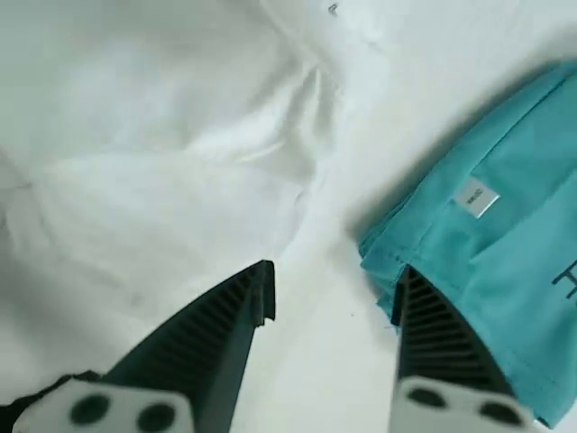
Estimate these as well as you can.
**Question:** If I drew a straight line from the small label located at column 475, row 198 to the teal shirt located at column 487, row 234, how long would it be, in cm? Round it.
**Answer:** That's roughly 2 cm.

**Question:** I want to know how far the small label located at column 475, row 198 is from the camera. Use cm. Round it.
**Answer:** Roughly 19 cm.

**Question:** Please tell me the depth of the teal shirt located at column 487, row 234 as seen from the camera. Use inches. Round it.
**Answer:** Estimated at 8 in.

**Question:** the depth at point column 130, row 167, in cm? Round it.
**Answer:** Depth: 20 cm.

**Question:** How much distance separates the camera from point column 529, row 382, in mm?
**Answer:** Its depth is about 208 mm.

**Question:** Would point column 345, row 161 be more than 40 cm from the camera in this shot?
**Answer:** no

